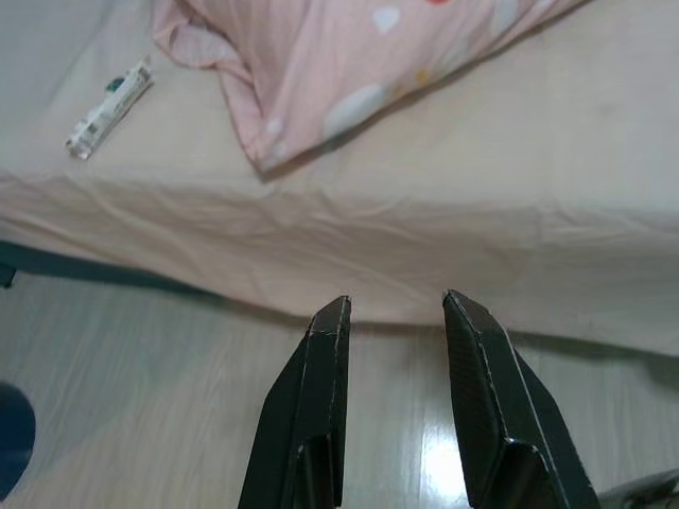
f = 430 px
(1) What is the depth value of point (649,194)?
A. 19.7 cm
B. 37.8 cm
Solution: B.
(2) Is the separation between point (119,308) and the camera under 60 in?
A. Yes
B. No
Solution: A.
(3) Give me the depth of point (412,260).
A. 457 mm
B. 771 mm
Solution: A.
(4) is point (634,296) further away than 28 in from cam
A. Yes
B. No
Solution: B.
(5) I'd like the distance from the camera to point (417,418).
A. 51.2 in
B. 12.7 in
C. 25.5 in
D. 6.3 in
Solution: C.
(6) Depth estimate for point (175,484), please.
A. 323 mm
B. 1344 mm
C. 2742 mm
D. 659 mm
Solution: D.
